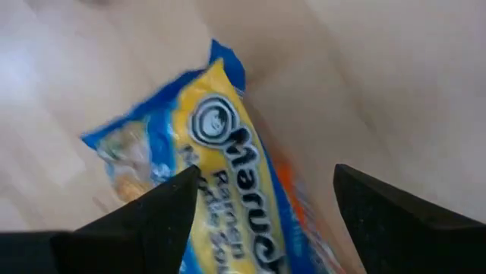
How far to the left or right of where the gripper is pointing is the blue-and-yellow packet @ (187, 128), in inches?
1.3 inches to the left
